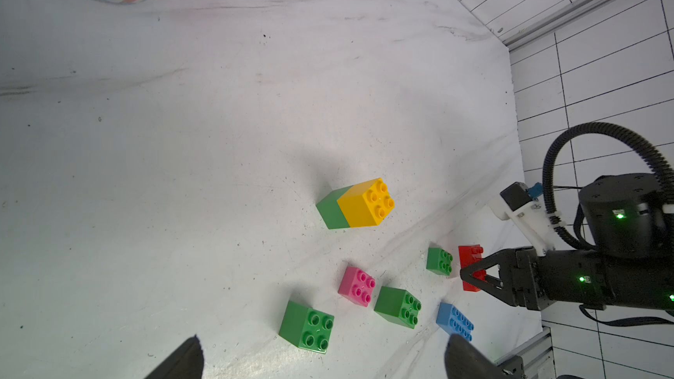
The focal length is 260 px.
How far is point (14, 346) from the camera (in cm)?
15.9
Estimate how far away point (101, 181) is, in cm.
19.2
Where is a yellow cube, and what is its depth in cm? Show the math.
Pixel: (366, 202)
Opposite edges: (344, 215), (389, 194)
Apparent size = sqrt((389 - 344)^2 + (215 - 194)^2) = 50 px
Real size ≈ 4.7 cm
Depth = focal length * real size / apparent size = 260 * 4.7 / 50 = 24.4 cm
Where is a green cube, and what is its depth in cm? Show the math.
Pixel: (306, 325)
Opposite edges: (283, 320), (329, 335)
Apparent size = sqrt((329 - 283)^2 + (335 - 320)^2) = 48 px
Real size ≈ 4.6 cm
Depth = focal length * real size / apparent size = 260 * 4.6 / 48 = 24.9 cm
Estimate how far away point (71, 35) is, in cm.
19.2
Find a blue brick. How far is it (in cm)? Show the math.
Pixel: (452, 320)
Opposite edges: (439, 309), (471, 337)
Apparent size = sqrt((471 - 439)^2 + (337 - 309)^2) = 43 px
Real size ≈ 6.4 cm
Depth = focal length * real size / apparent size = 260 * 6.4 / 43 = 38.7 cm
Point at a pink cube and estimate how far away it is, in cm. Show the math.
Pixel: (358, 283)
Opposite edges: (342, 280), (372, 291)
Apparent size = sqrt((372 - 342)^2 + (291 - 280)^2) = 32 px
Real size ≈ 3.7 cm
Depth = focal length * real size / apparent size = 260 * 3.7 / 32 = 30.1 cm
